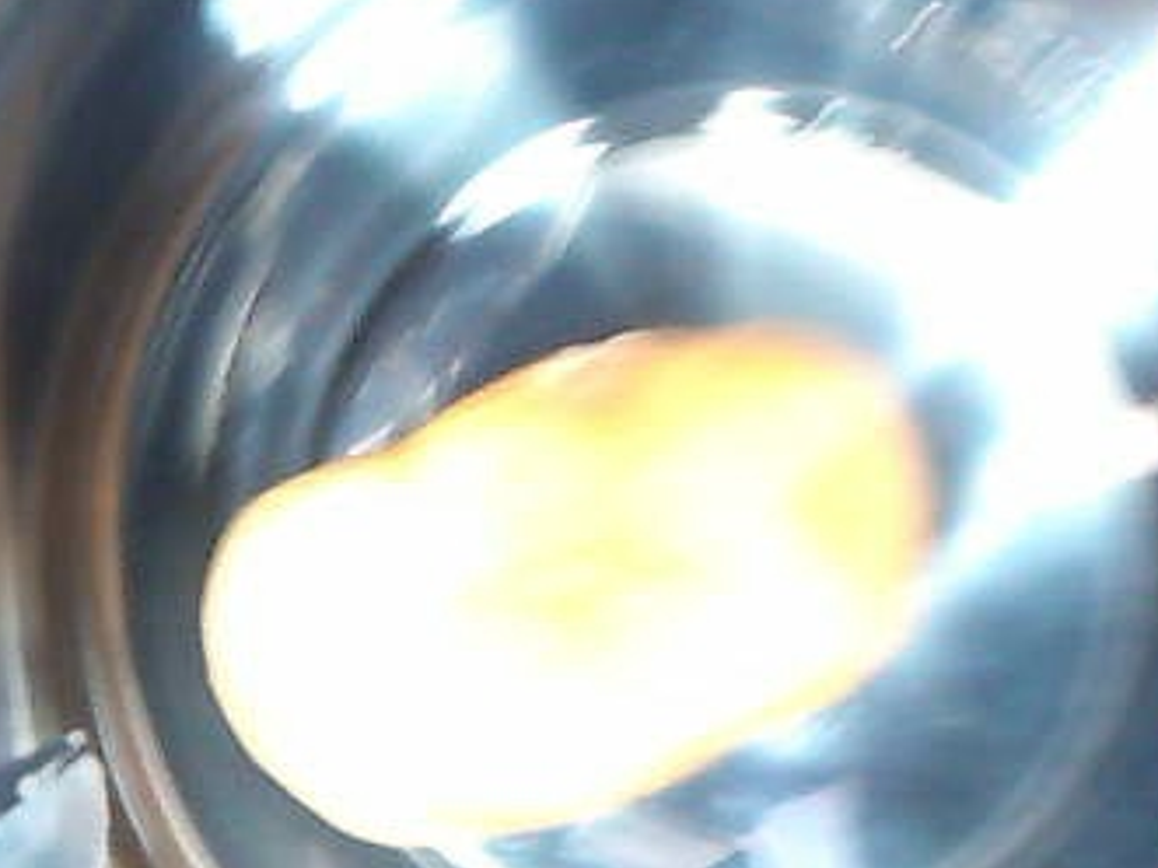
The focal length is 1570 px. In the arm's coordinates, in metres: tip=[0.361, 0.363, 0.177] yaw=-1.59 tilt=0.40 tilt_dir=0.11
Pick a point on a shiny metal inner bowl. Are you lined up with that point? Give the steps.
Shiny metal inner bowl: pixel (1121, 43)
Going straight down, the gripper lands at: (696, 708)
Offset right in the image: about 0.054 m
Offset up in the image: about 0.087 m
Image right, in the arm's axes = (cos(yaw), sin(yaw)) = (cos(-1.59), sin(-1.59)) = (-0.019, -1.000)
Image up, in the arm's axes = (-sin(yaw), cos(yaw)) = (1.000, -0.019)
Move = offset right * image right + offset up * image up = 0.054 * (-0.019, -1.000) + 0.087 * (1.000, -0.019) = (0.086, -0.056) m
Goal = tip + move = (0.361, 0.363) + (0.086, -0.056) = (0.447, 0.307) m
Length of the move = sqrt(0.086^2 + (-0.056)^2) = 0.103 m
Lined up (within 0.02 m)? 0.103 >= 0.02, so no
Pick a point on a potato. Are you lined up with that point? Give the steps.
Potato: pixel (491, 624)
Going straight down, the gripper lands at: (696, 708)
Offset right in the image: about -0.024 m
Offset up in the image: about 0.010 m
Image right, in the arm's axes = (cos(yaw), sin(yaw)) = (cos(-1.59), sin(-1.59)) = (-0.019, -1.000)
Image up, in the arm's axes = (-sin(yaw), cos(yaw)) = (1.000, -0.019)
Move = offset right * image right + offset up * image up = -0.024 * (-0.019, -1.000) + 0.010 * (1.000, -0.019) = (0.010, 0.024) m
Goal = tip + move = (0.361, 0.363) + (0.010, 0.024) = (0.371, 0.387) m
Length of the move = sqrt(0.010^2 + 0.024^2) = 0.026 m
Lined up (within 0.02 m)? 0.026 >= 0.02, so no
